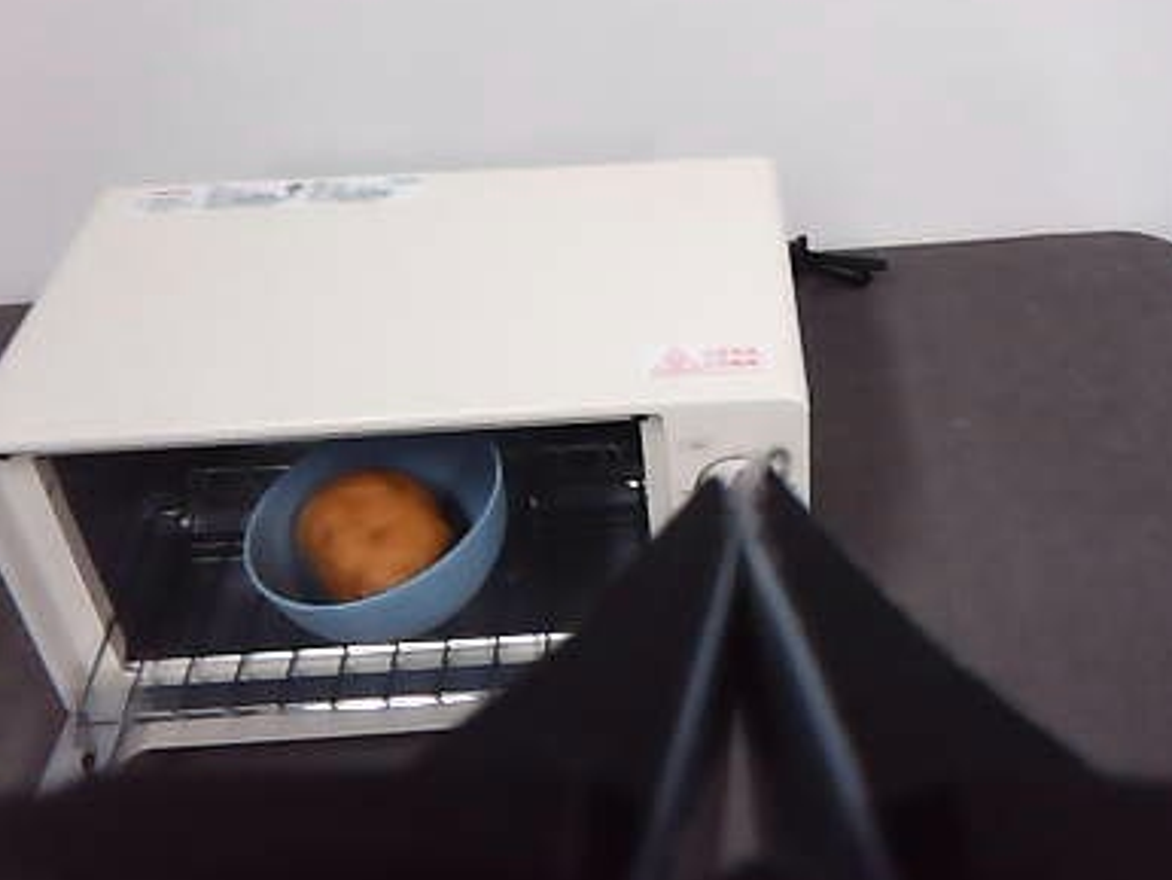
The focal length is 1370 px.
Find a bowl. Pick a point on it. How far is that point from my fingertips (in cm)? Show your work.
Where the fingertips would meet: at (750, 507), depth: about 13.4 cm
Bowl: at (461, 467), depth: about 69.8 cm
Forward = object depth - fingertip depth = 69.8 - 13.4 = 56.4 cm
Right of the fingertips: about -14.8 cm
Down from the fingertips: about 8.9 cm
Straight-line distance = sqrt(forward^2 + right^2 + down^2) = sqrt(56.4^2 + (-14.8)^2 + 8.9^2) = 59.0 cm
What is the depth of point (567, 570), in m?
0.716
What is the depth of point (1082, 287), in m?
0.992
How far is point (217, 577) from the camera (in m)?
0.678
